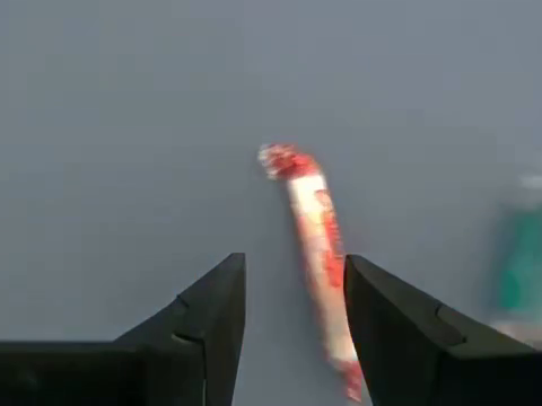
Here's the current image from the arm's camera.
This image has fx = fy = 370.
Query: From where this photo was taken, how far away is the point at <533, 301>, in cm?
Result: About 13.0 centimetres.
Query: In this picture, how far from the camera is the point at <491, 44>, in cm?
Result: About 13.6 centimetres.
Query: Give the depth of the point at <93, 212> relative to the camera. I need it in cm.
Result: About 12.6 centimetres.
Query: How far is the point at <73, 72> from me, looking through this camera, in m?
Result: About 0.129 metres.
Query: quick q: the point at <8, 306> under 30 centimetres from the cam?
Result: Yes.
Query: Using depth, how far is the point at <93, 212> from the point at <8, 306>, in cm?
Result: About 4.3 centimetres.
